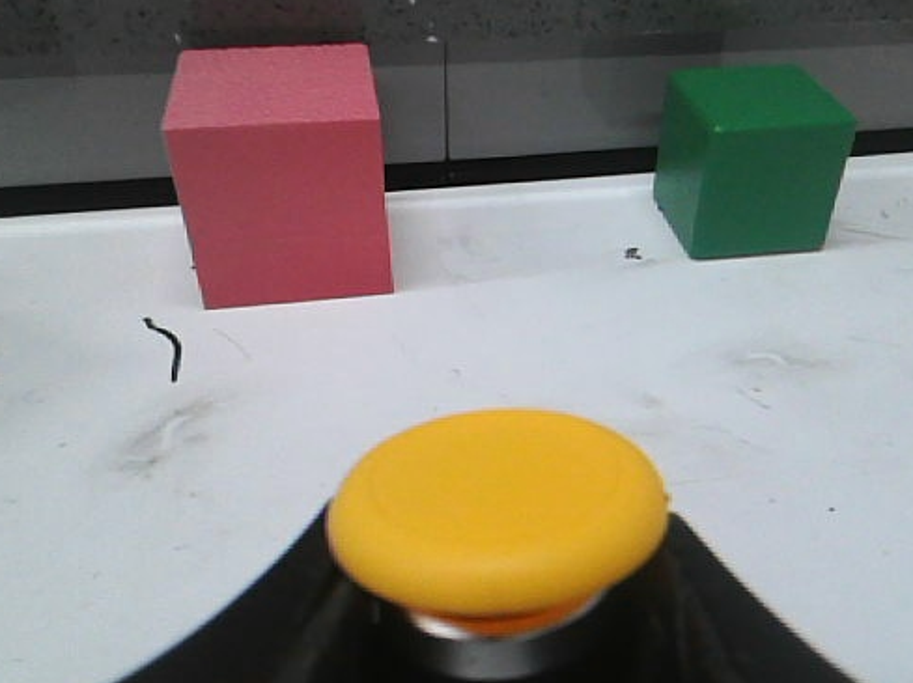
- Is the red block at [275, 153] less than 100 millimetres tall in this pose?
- yes
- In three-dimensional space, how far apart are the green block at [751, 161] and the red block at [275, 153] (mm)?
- 148 millimetres
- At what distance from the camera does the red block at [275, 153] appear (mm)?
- 260 millimetres
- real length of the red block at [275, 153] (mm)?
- 83 millimetres
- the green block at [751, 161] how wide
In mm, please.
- 65 millimetres
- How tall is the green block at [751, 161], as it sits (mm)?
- 49 millimetres
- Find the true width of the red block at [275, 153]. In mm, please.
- 57 millimetres
